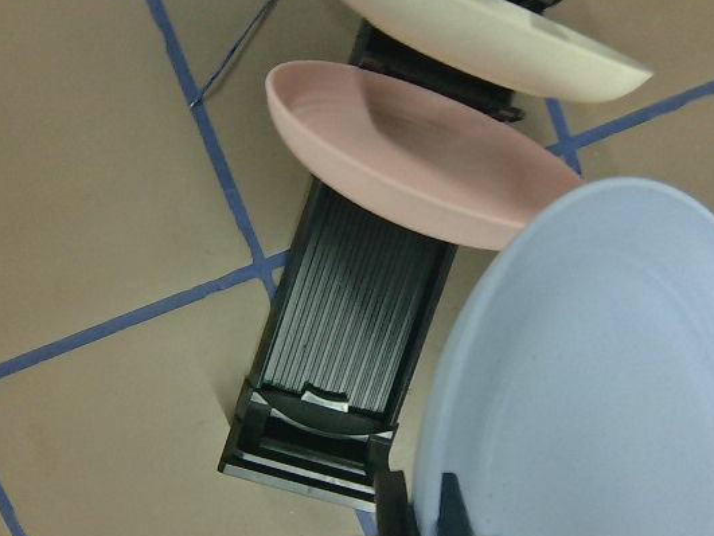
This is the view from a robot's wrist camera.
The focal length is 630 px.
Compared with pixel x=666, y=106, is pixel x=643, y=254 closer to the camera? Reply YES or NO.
YES
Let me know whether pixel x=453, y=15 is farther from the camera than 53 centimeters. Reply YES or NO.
NO
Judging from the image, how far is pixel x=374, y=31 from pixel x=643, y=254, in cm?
27.2
